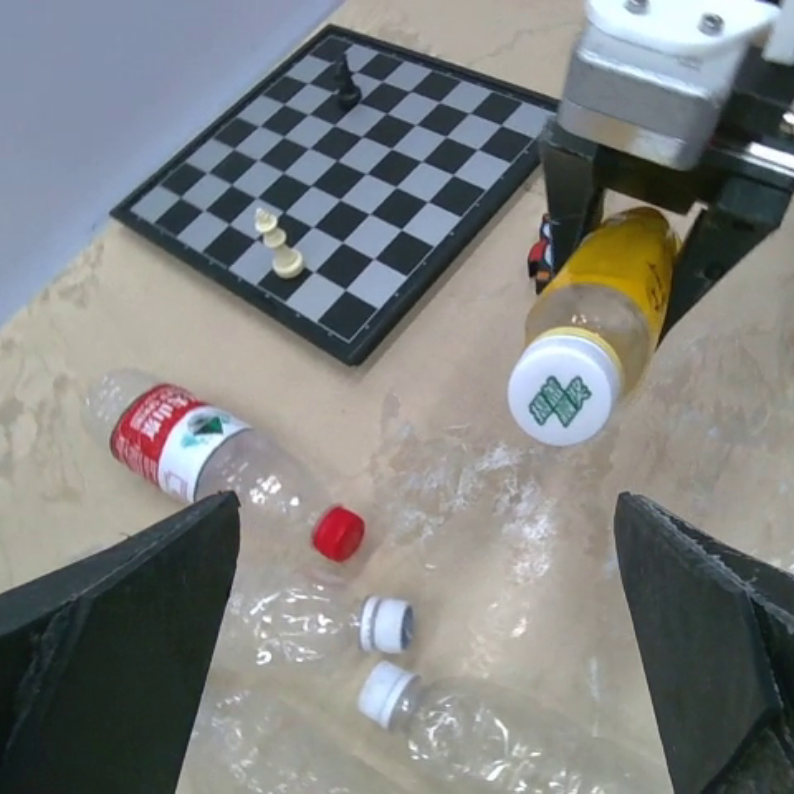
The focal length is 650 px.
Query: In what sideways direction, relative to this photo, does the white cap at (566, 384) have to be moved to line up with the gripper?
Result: Left
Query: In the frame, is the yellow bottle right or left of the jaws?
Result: Right
